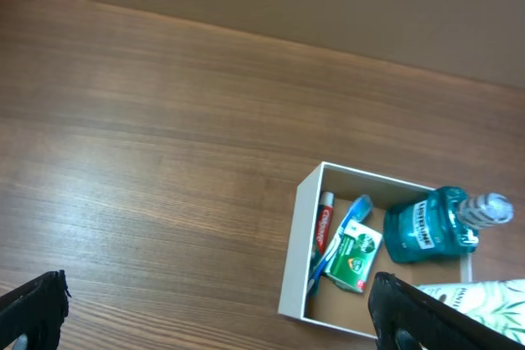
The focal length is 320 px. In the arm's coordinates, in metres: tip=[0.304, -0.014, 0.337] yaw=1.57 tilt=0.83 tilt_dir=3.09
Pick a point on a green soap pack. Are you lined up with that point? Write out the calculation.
Green soap pack: at (348, 268)
Where the gripper would land, going straight down: (203, 297)
Error right in the image ≈ 0.191 m
Error up in the image ≈ 0.036 m
Image right, in the arm's axes = (cos(yaw), sin(yaw)) = (cos(1.57), sin(1.57)) = (0.001, 1.000)
Image up, in the arm's axes = (-sin(yaw), cos(yaw)) = (-1.000, 0.001)
Move = error right · image right + error up · image up = 0.191 · (0.001, 1.000) + 0.036 · (-1.000, 0.001) = (-0.036, 0.191) m
Target = tip + move = (0.304, -0.014) + (-0.036, 0.191) = (0.268, 0.177) m
Distance to move = √((-0.036)² + 0.191²) = 0.194 m
Lined up (within 0.02 m)? 0.194 ≥ 0.02, so no
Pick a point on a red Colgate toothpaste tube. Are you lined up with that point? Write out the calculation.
Red Colgate toothpaste tube: at (327, 199)
Where the gripper would land, going straight down: (203, 297)
Error right in the image ≈ 0.177 m
Error up in the image ≈ 0.135 m
Image right, in the arm's axes = (cos(yaw), sin(yaw)) = (cos(1.57), sin(1.57)) = (0.001, 1.000)
Image up, in the arm's axes = (-sin(yaw), cos(yaw)) = (-1.000, 0.001)
Move = error right · image right + error up · image up = 0.177 · (0.001, 1.000) + 0.135 · (-1.000, 0.001) = (-0.135, 0.177) m
Target = tip + move = (0.304, -0.014) + (-0.135, 0.177) = (0.169, 0.163) m
Distance to move = √((-0.135)² + 0.177²) = 0.223 m
Lined up (within 0.02 m)? 0.223 ≥ 0.02, so no
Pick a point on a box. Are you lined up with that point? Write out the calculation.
Box: at (334, 309)
Where the gripper would land, going straight down: (203, 297)
Error right in the image ≈ 0.179 m
Error up in the image ≈ -0.015 m
Image right, in the arm's axes = (cos(yaw), sin(yaw)) = (cos(1.57), sin(1.57)) = (0.001, 1.000)
Image up, in the arm's axes = (-sin(yaw), cos(yaw)) = (-1.000, 0.001)
Move = error right · image right + error up · image up = 0.179 · (0.001, 1.000) + (-0.015) · (-1.000, 0.001) = (0.015, 0.179) m
Target = tip + move = (0.304, -0.014) + (0.015, 0.179) = (0.319, 0.165) m
Distance to move = √(0.015² + 0.179²) = 0.180 m
Lined up (within 0.02 m)? 0.180 ≥ 0.02, so no
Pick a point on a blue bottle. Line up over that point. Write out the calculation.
Blue bottle: at (432, 227)
Where the gripper would land, going straight down: (203, 297)
Error right in the image ≈ 0.265 m
Error up in the image ≈ 0.078 m
Image right, in the arm's axes = (cos(yaw), sin(yaw)) = (cos(1.57), sin(1.57)) = (0.001, 1.000)
Image up, in the arm's axes = (-sin(yaw), cos(yaw)) = (-1.000, 0.001)
Move = error right · image right + error up · image up = 0.265 · (0.001, 1.000) + 0.078 · (-1.000, 0.001) = (-0.078, 0.265) m
Target = tip + move = (0.304, -0.014) + (-0.078, 0.265) = (0.226, 0.251) m
Distance to move = √((-0.078)² + 0.265²) = 0.276 m
Lined up before the move (within 0.02 m)? 0.276 ≥ 0.02, so no
